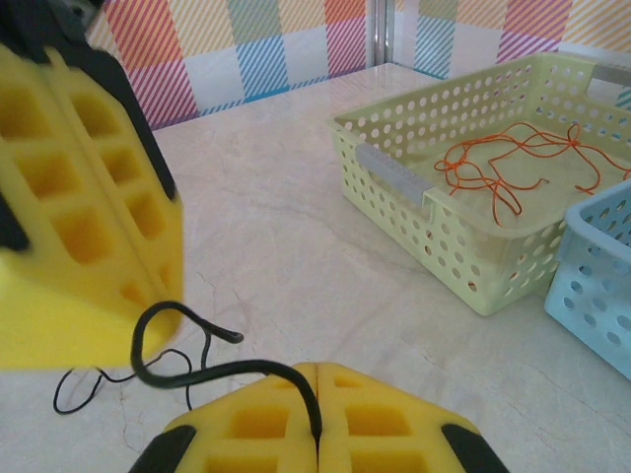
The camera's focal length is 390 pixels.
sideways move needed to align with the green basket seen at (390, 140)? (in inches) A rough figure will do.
3 in to the right
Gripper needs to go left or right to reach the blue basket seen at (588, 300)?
right
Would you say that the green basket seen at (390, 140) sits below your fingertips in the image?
no
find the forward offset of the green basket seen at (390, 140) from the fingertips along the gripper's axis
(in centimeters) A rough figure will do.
~33 cm
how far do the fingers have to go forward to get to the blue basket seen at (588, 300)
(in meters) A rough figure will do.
~0.12 m
